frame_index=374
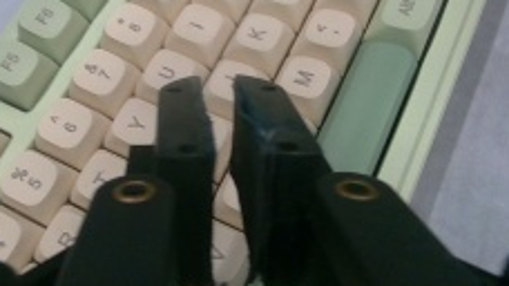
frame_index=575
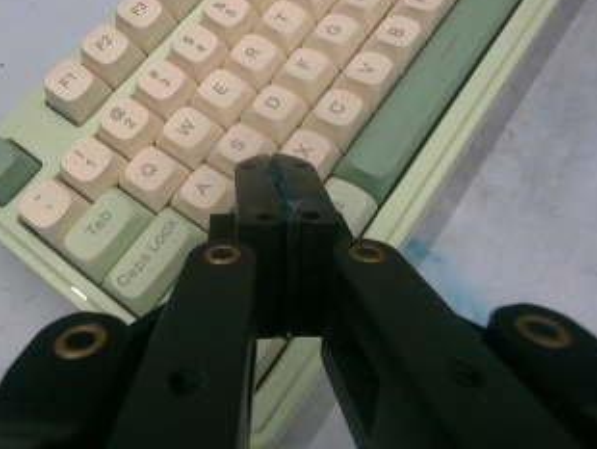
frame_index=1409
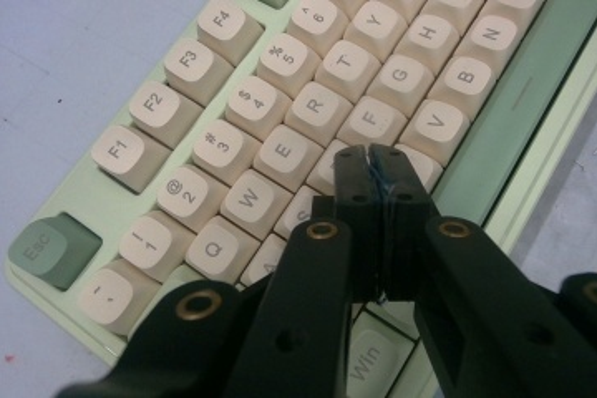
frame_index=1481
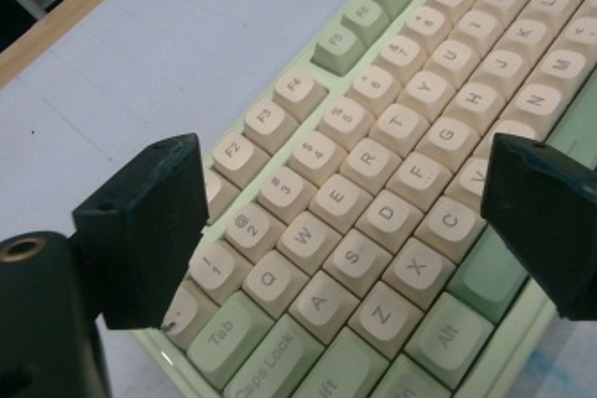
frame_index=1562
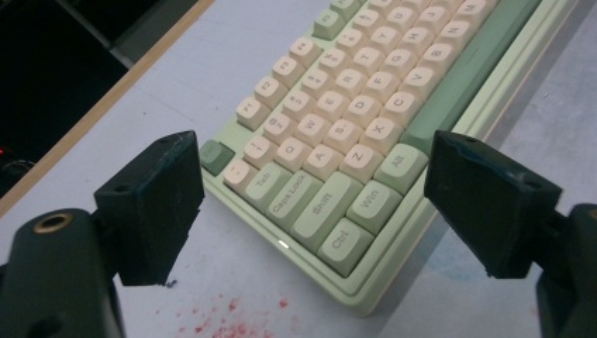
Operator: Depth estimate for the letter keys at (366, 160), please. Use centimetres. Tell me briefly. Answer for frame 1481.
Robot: It's 14.6 centimetres away.
